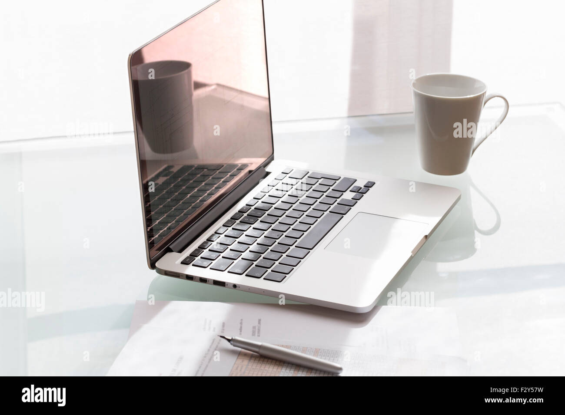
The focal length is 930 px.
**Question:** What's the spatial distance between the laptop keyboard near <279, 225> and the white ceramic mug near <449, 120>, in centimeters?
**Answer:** 29 centimeters

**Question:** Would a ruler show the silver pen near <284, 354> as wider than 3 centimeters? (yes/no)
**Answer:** No

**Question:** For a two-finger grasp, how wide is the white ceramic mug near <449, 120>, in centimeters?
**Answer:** 12 centimeters

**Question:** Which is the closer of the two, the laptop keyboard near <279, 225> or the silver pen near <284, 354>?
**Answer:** The silver pen

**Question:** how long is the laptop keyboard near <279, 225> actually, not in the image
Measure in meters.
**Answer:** 0.24 meters

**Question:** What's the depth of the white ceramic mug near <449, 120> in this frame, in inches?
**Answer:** 49 inches

